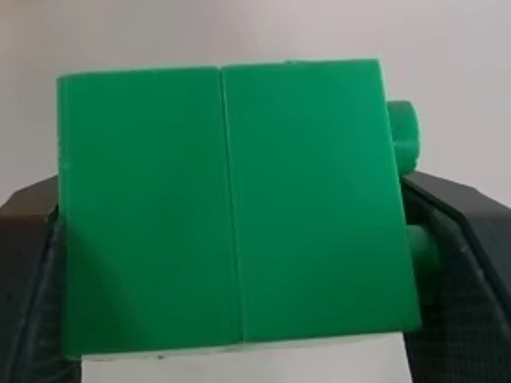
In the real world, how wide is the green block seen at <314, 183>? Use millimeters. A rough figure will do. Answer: 19mm
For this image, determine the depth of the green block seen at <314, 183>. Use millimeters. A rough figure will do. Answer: 81mm
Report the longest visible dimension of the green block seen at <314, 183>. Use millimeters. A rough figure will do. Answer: 32mm
